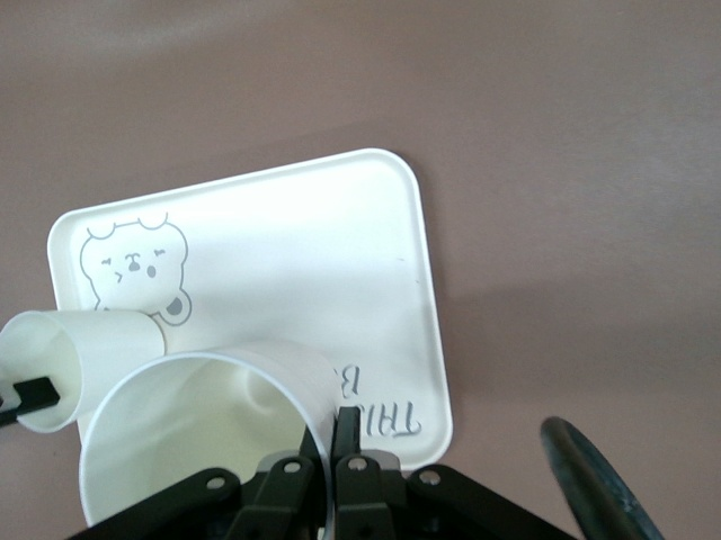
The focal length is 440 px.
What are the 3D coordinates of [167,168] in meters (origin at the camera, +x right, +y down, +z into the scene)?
(-0.154, -0.082, 0.341)

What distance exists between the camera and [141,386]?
0.492ft

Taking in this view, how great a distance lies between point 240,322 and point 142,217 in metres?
0.116

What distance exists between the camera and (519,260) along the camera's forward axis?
286 millimetres

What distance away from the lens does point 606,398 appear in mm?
279

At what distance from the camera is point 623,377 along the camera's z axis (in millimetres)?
276

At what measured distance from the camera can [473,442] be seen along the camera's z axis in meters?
0.300

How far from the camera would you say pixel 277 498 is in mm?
99

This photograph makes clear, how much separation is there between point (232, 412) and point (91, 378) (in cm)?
13.8

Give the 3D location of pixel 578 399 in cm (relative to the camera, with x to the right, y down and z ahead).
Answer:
(14.1, 8.4, 28.3)

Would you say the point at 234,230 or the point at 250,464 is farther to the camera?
the point at 234,230

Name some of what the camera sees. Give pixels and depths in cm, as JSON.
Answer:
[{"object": "tray", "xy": [304, 259], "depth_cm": 31.7}]

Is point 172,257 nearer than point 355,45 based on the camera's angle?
No

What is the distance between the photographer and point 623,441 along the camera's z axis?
0.278m

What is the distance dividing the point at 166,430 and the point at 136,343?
6.94 inches

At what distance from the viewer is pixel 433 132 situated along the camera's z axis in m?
0.293

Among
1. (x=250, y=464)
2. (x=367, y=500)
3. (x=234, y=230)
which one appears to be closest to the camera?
(x=367, y=500)

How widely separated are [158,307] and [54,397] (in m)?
0.091
